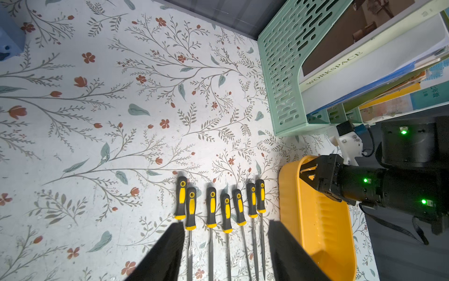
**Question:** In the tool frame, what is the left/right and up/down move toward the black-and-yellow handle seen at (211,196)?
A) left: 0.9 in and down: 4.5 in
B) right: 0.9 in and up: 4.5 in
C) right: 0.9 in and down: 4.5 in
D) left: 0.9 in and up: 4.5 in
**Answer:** A

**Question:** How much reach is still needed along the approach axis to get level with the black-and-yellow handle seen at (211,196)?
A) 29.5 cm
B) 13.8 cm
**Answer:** B

